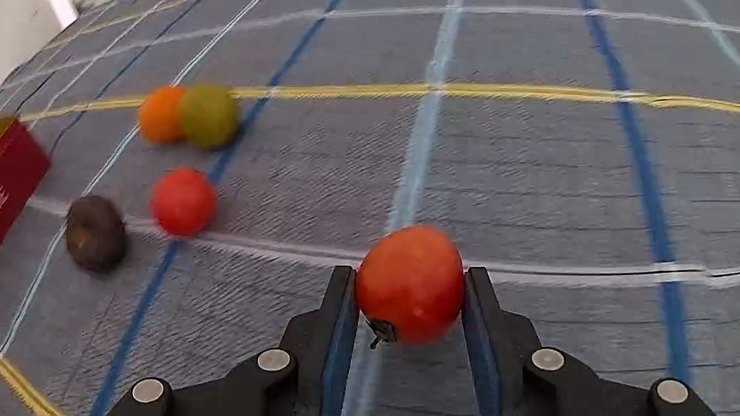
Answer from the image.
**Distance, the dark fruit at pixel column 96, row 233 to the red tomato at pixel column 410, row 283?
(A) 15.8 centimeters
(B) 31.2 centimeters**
(A) 15.8 centimeters

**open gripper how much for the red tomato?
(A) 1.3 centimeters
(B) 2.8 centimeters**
(B) 2.8 centimeters

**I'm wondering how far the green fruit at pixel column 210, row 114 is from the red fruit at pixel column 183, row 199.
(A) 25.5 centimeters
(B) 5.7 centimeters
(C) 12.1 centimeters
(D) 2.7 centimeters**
(B) 5.7 centimeters

